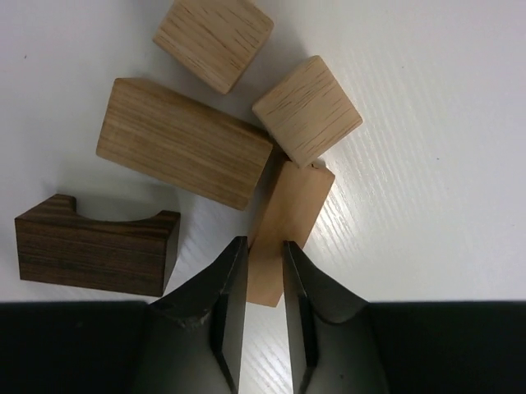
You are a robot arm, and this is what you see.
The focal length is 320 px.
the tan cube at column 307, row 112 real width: 2.9 cm
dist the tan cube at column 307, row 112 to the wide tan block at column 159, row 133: 5.4 cm
